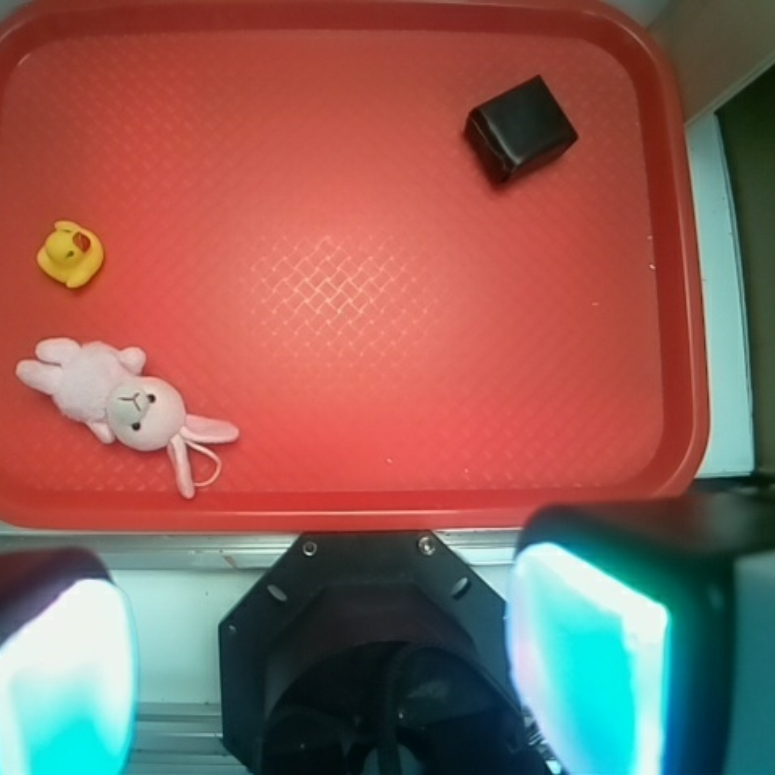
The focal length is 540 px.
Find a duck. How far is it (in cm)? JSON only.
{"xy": [70, 252], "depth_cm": 26.8}
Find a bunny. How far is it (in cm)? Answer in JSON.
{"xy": [121, 406], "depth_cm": 25.1}
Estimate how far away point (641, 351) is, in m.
0.293
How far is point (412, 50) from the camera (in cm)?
30.0
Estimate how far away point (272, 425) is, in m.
0.284
